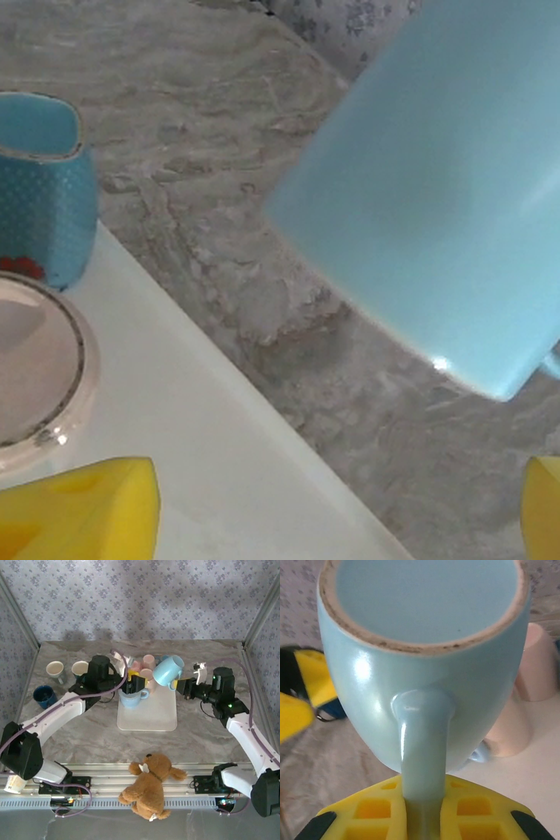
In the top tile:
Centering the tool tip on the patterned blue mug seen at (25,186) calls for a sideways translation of 15.5 centimetres to the left.
